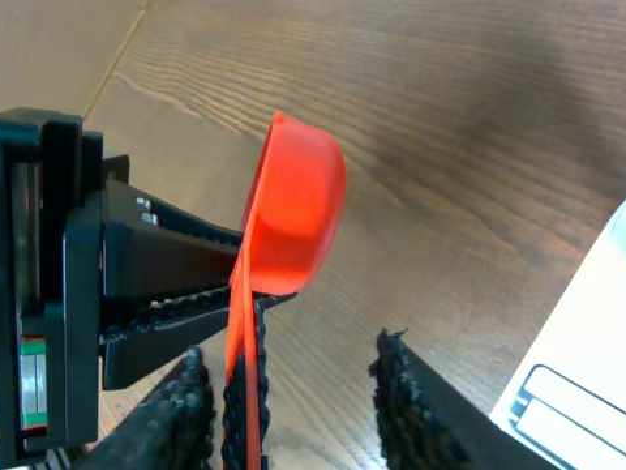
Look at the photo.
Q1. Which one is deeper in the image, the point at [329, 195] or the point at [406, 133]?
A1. the point at [406, 133]

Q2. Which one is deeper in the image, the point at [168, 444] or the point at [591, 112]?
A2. the point at [591, 112]

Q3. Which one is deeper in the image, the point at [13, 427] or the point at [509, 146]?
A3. the point at [509, 146]

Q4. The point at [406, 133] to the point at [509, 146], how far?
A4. 7.9 cm

